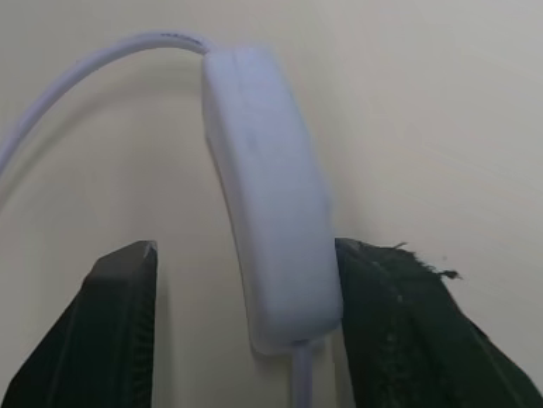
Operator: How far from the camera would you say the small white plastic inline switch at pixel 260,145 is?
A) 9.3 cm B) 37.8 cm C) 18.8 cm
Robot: A)
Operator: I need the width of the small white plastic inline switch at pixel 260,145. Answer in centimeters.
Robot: 1.7 cm
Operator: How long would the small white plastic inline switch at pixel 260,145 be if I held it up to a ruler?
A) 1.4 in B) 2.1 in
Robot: B)
